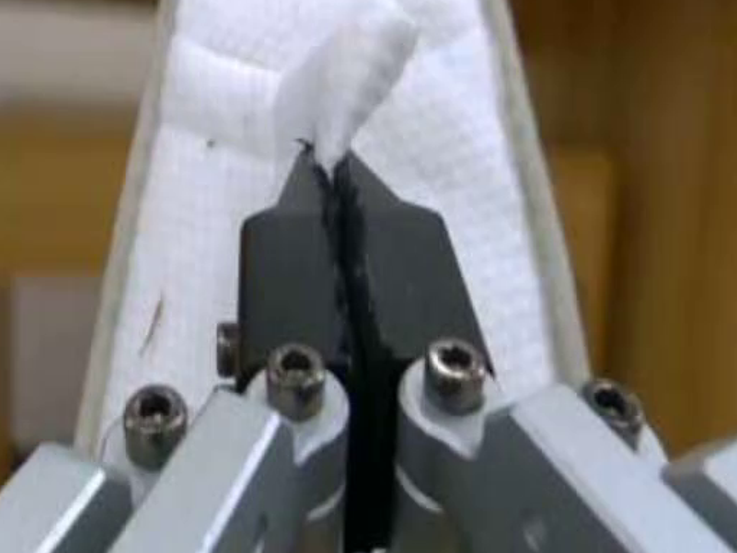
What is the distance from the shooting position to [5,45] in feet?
3.049

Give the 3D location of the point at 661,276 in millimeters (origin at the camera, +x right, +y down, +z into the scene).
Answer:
(284, -2, 742)

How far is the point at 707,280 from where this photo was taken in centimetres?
69.8

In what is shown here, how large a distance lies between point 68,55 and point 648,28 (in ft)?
2.367

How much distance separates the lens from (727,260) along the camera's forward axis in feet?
2.218

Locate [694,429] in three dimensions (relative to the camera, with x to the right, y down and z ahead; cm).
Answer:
(29.9, 10.5, 71.5)

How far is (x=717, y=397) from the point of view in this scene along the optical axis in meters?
0.696

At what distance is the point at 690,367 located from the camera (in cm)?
72.1

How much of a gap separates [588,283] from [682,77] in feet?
0.567

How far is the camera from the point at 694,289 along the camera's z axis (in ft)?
2.330

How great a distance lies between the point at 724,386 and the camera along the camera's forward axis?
2.261 feet

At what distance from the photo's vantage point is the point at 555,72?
87.2 centimetres

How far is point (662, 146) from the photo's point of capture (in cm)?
73.4

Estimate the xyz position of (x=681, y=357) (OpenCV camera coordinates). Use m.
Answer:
(0.295, 0.056, 0.728)
